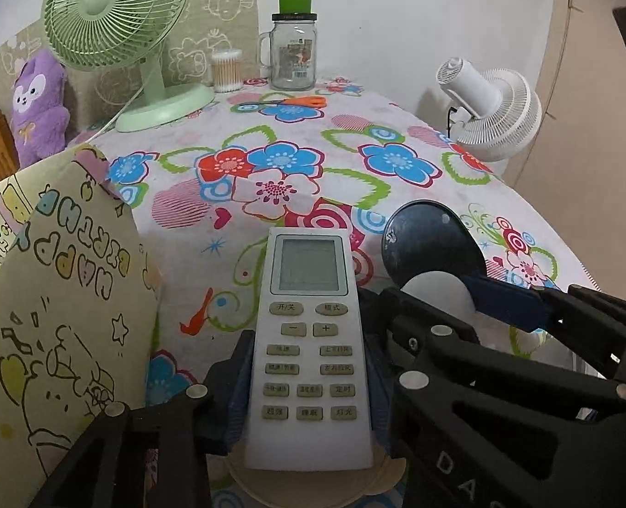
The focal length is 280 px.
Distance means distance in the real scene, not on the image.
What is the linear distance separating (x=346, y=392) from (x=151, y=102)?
0.47 meters

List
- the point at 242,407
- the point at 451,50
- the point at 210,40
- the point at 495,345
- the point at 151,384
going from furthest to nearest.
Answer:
the point at 451,50 > the point at 210,40 > the point at 495,345 > the point at 151,384 > the point at 242,407

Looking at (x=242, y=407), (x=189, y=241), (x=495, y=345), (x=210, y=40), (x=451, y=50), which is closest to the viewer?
(x=242, y=407)

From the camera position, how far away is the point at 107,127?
0.35m

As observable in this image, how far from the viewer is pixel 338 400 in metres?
0.09

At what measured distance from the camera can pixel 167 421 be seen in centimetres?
5.6

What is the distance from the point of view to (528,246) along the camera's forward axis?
0.19m

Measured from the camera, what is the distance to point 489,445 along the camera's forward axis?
3.5 cm

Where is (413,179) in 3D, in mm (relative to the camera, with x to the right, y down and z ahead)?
(91, -68, 240)

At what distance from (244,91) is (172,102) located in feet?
0.42

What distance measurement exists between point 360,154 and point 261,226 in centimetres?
13.6

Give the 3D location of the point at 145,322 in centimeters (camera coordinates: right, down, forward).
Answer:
(-8.4, 3.4, 12.1)

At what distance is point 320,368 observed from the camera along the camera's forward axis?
9.7 cm

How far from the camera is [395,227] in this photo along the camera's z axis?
150 mm

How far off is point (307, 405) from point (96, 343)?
3.14 inches

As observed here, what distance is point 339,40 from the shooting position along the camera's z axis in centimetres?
48.8

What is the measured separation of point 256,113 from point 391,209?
241 mm

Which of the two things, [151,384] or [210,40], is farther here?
[210,40]

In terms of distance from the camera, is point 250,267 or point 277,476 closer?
point 277,476

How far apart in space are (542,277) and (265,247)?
0.21 metres

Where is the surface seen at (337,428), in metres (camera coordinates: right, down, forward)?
(0.008, 0.058, 0.081)

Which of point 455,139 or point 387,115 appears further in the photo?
point 455,139

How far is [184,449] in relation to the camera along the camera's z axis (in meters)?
0.05
